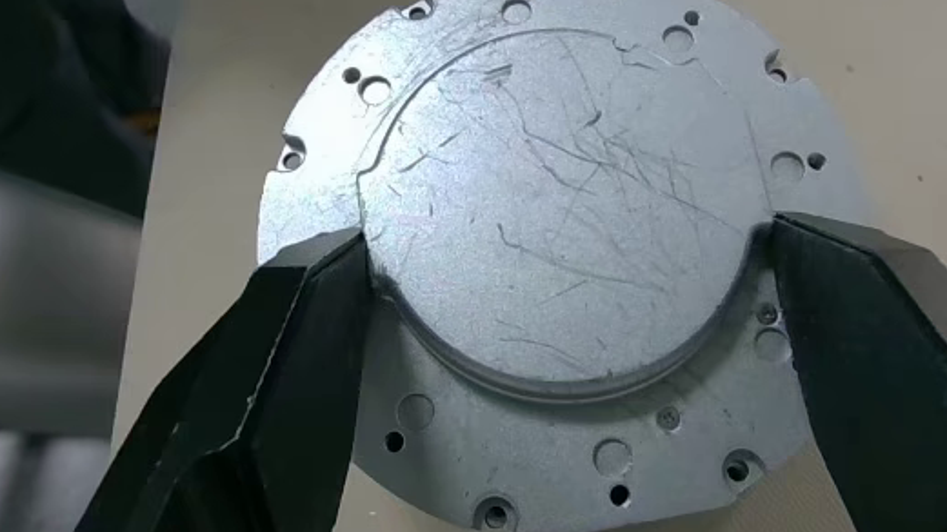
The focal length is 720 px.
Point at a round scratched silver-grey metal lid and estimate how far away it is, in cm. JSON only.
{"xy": [562, 146], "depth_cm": 10.2}
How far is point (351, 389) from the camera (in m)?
0.09
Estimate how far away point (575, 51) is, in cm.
10.7
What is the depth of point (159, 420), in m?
0.06
